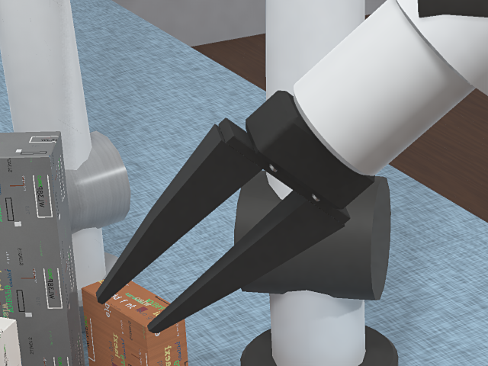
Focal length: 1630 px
depth reading for the spot at pixel <91, 254>: 1.56 metres.
d_depth(the spot at pixel <72, 92>, the spot at pixel <402, 147>): 0.69 metres.
excess range of the spot at pixel <402, 162> relative to the spot at pixel <355, 254>: 2.55 metres.
nearer item, the spot at pixel <352, 35> vs the spot at pixel <370, 365>: The spot at pixel <352, 35>.
